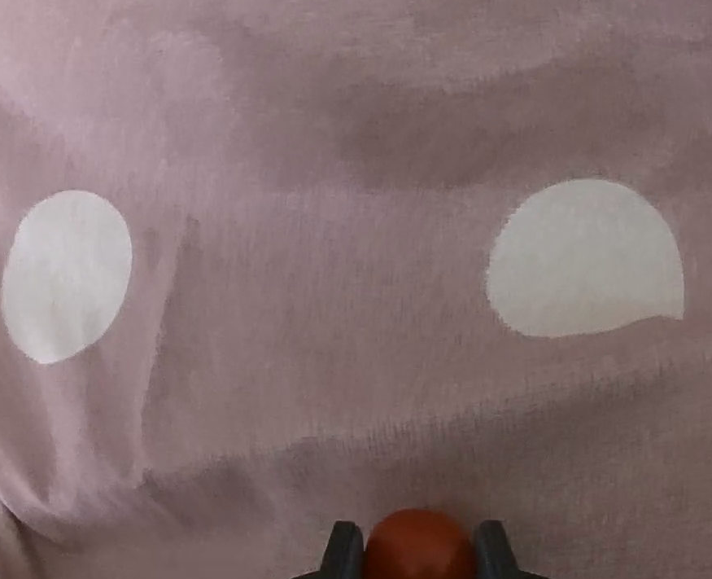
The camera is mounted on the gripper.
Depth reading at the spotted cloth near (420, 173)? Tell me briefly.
16.3 cm.
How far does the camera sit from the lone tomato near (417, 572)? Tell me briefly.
I'd say 10.0 cm.
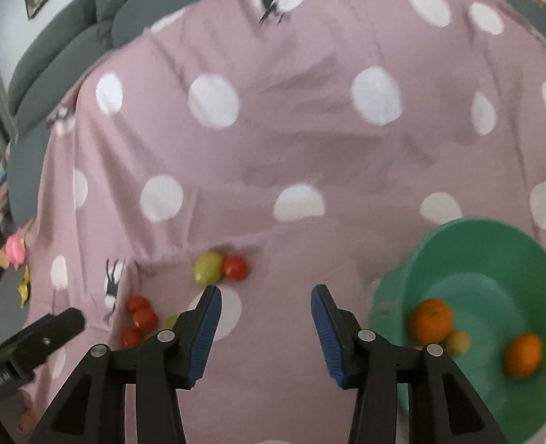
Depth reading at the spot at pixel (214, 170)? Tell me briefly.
31.7 cm.
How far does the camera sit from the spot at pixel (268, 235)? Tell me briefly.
I'd say 28.0 cm.
